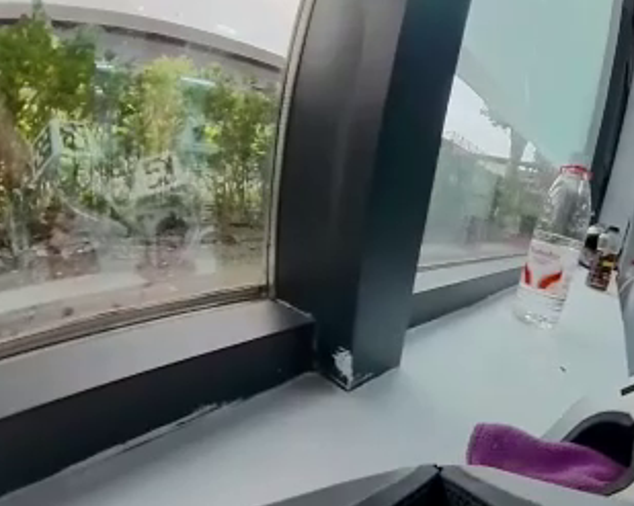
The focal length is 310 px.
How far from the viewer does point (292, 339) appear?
26.2 cm

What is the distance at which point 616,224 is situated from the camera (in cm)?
164.2

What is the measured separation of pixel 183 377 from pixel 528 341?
1.404ft

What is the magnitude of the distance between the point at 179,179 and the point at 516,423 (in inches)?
14.15

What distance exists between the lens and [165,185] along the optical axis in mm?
268

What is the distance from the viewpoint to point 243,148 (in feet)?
0.982

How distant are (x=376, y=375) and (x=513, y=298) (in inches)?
18.14

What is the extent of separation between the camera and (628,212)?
61.94 inches

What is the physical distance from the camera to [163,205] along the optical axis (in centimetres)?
27.1

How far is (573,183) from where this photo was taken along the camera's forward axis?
0.391 metres

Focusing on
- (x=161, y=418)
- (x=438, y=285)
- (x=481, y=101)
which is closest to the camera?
(x=161, y=418)

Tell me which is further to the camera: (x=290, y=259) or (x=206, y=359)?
(x=290, y=259)

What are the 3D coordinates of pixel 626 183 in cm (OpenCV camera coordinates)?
(220.4, -67.1, 157.9)

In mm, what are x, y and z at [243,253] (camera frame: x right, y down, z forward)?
(-72, -1, 322)

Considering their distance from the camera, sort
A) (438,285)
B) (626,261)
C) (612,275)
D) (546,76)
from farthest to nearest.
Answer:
(626,261), (612,275), (546,76), (438,285)

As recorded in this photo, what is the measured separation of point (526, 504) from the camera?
0.048 metres

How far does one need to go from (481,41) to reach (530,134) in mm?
375

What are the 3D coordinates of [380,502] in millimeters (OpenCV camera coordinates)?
(12, 64, 64)

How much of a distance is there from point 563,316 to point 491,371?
0.353m

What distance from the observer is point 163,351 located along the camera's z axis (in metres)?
0.214

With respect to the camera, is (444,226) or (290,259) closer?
(290,259)

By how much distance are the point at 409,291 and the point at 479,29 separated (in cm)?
50.2

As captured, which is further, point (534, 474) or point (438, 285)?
point (438, 285)
